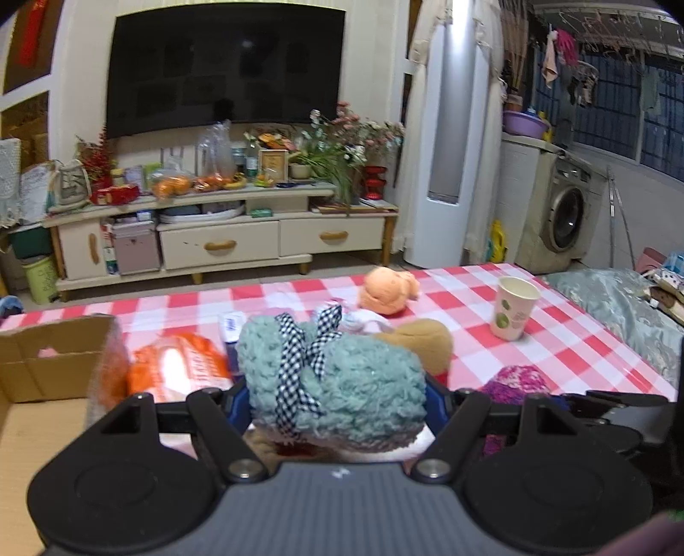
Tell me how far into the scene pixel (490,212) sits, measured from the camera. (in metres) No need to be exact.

~1.50 m

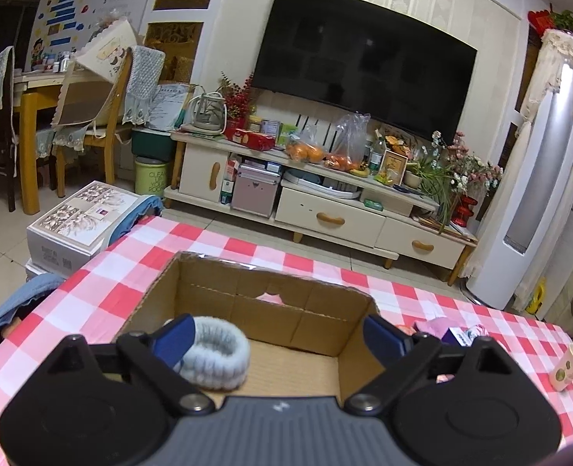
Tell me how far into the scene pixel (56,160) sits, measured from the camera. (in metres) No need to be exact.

~1.28 m

